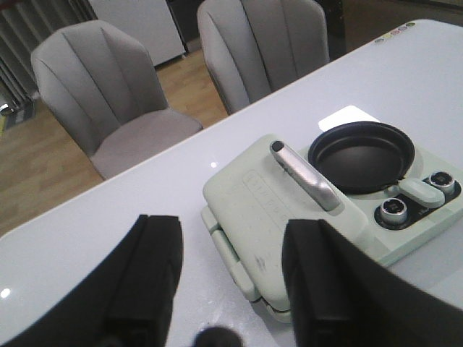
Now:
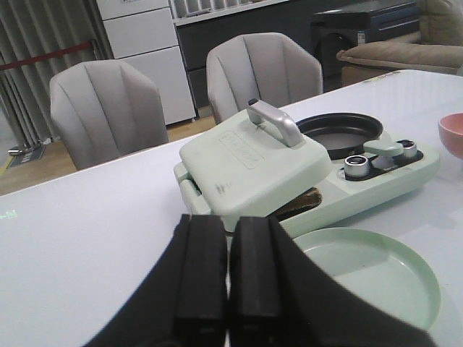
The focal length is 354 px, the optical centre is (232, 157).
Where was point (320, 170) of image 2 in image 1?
[362, 242]
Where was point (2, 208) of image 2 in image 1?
[28, 242]
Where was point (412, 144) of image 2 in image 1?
[450, 179]
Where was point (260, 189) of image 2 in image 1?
hidden
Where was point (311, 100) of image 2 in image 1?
[320, 72]
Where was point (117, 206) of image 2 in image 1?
hidden
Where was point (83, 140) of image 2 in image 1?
[80, 118]
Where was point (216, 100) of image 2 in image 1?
[214, 66]
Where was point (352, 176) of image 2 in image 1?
[390, 223]
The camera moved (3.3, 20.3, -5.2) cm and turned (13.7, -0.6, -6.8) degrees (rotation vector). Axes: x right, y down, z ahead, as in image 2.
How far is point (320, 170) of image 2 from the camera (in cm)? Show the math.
Match in image 1: (362, 242)
Lens distortion: small
Corrected for the turn = (362, 242) rotated by (-13.7, 0.6, 6.8) degrees = (362, 357)
Disparity in y = 357 - 170 = 187 px
Pixels from centre = 357 - 157 = 200 px
Depth = (focal length × move down - pixels from centre × move ahead) / disparity = (354 × 20.3 - 200 × (-5.2)) / 187 = (7186.2 - (-1040)) / 187 = 8226.2 / 187 = 44.0 cm
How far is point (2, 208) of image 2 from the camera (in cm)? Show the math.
Match in image 1: (28, 242)
Lens distortion: small
Corrected for the turn = (28, 242) rotated by (-13.7, 0.6, 6.8) degrees = (2, 310)
Disparity in y = 310 - 208 = 102 px
Pixels from centre = 310 - 157 = 153 px
Depth = (focal length × move down - pixels from centre × move ahead) / disparity = (354 × 20.3 - 153 × (-5.2)) / 102 = (7186.2 - (-795.6)) / 102 = 7981.8 / 102 = 78.3 cm
